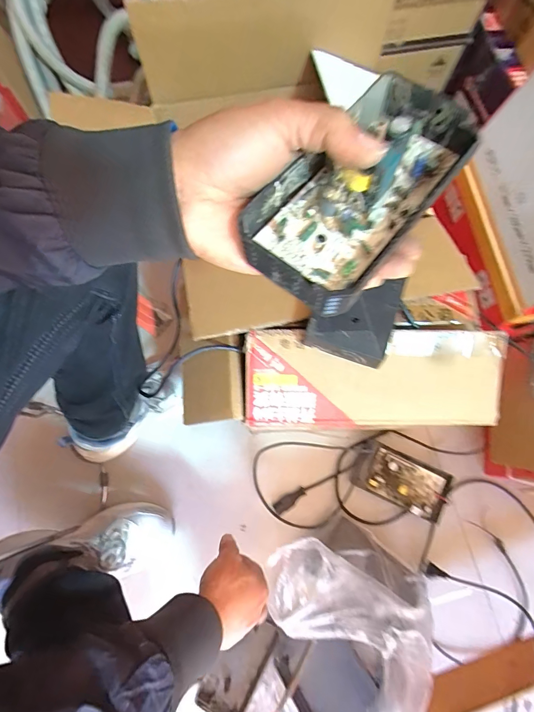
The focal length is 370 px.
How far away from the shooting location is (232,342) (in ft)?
1.59

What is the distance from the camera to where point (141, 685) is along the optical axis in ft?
0.87

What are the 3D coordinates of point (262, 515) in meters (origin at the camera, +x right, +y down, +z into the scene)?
(-0.008, 0.297, 0.684)

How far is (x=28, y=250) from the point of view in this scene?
8.37 inches

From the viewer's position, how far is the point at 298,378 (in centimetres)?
45.2

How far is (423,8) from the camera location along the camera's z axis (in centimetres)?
51.4

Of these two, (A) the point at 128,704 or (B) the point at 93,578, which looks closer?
(A) the point at 128,704

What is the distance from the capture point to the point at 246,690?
59.6 cm

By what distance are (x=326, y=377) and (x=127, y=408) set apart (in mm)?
310

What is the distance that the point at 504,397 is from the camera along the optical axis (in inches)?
22.99

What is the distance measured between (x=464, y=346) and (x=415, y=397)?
0.08m

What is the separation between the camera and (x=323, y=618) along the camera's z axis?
455 mm

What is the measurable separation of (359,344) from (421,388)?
0.11 m

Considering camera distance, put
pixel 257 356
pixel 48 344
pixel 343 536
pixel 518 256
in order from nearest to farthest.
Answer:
pixel 48 344, pixel 257 356, pixel 518 256, pixel 343 536

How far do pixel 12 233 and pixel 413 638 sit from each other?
0.56m

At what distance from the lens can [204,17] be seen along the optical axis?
0.46 metres

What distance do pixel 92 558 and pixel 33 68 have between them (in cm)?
86.7

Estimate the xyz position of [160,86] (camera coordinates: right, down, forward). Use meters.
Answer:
(-0.163, -0.413, 0.565)

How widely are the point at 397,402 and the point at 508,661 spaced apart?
452mm

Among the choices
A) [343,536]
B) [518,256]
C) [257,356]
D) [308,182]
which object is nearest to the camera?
[308,182]

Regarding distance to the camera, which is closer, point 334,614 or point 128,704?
point 128,704

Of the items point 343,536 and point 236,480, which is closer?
point 343,536

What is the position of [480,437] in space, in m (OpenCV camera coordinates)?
(0.411, 0.158, 0.709)
